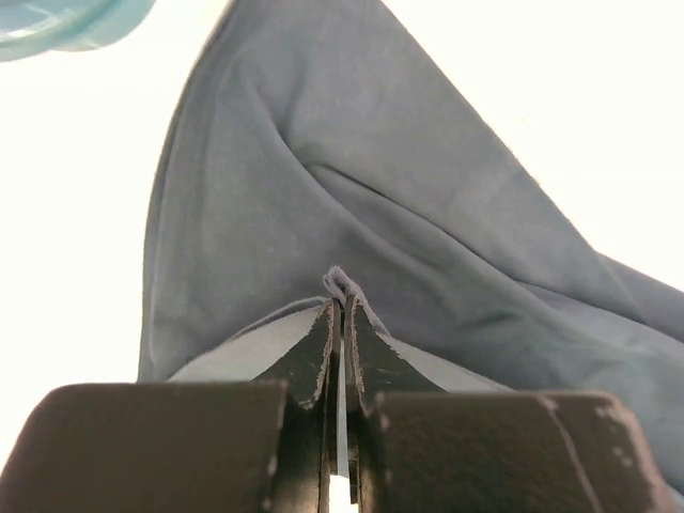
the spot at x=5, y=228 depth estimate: 23.9 centimeters
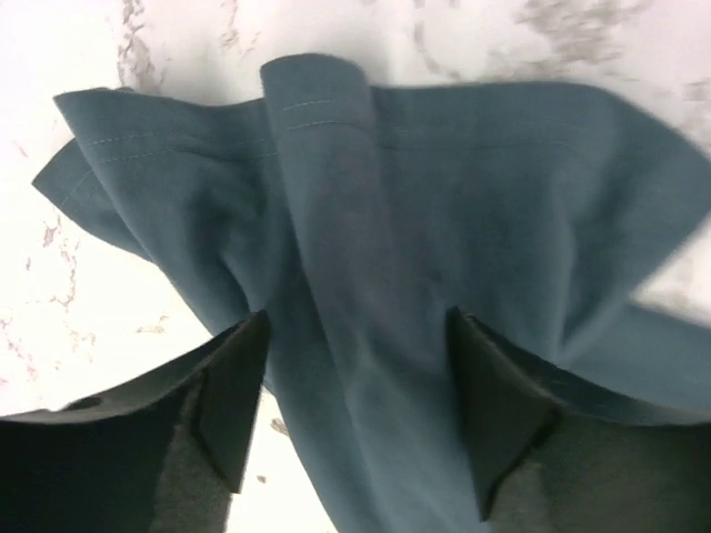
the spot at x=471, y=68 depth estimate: 14.8 centimeters
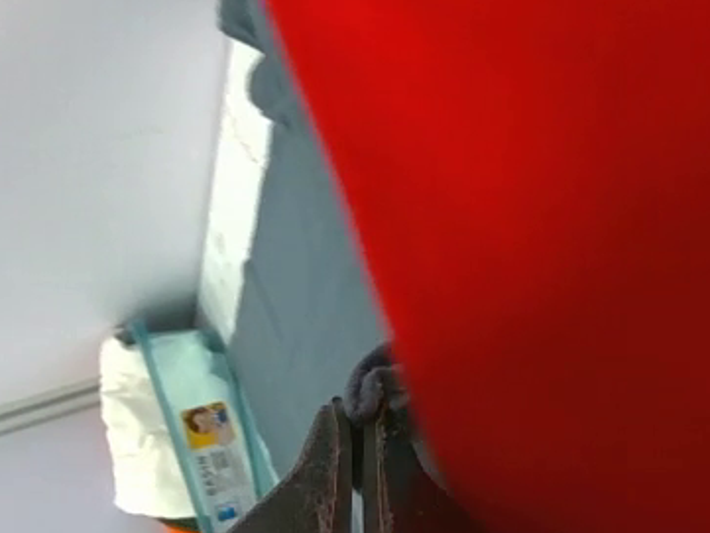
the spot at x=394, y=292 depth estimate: 12.1 centimeters
